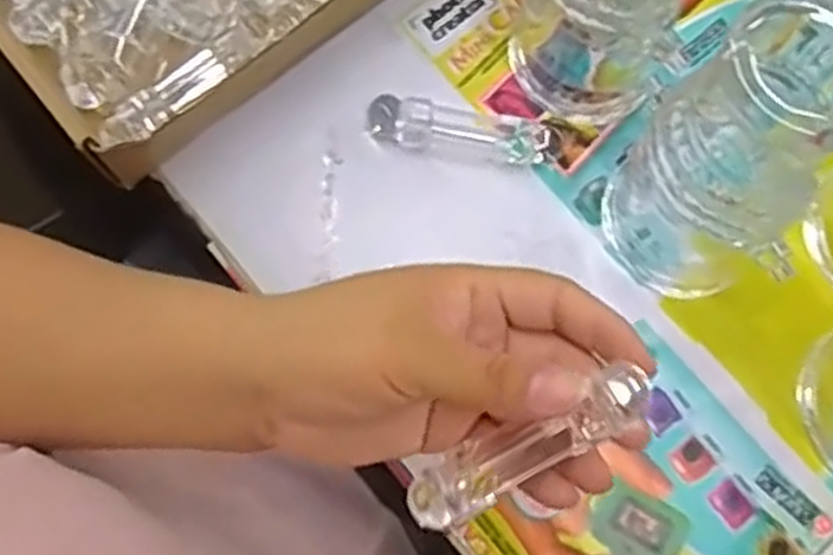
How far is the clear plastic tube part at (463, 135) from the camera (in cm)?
45.2
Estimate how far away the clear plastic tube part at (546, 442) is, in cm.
29.6
